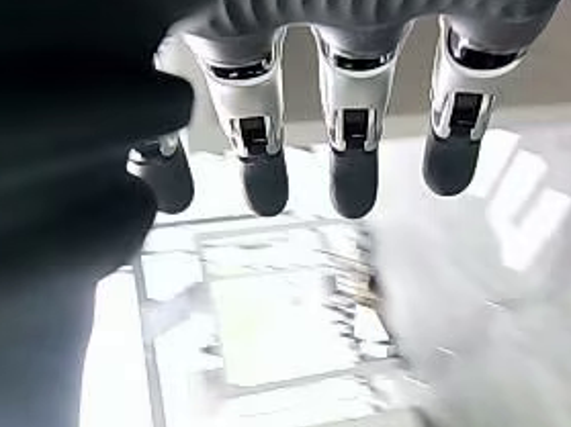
Could you estimate how far the surface at (x=41, y=250) is from the camera, in inches?

About 2.4 inches

I need to know which is nearer the camera, the surface at (x=244, y=107) or the surface at (x=74, y=207).

The surface at (x=74, y=207)

Which is nearer in depth, the surface at (x=54, y=419) or the surface at (x=348, y=203)?

The surface at (x=54, y=419)

Estimate the real-world distance between the surface at (x=54, y=419) and the surface at (x=74, y=207). Measure in inches.

About 1.0 inches

So how far away from us is the surface at (x=369, y=88) in this picture, in inches?

About 6.2 inches

Where along the depth axis is the surface at (x=531, y=21), counting from the camera, in inches?

About 4.6 inches

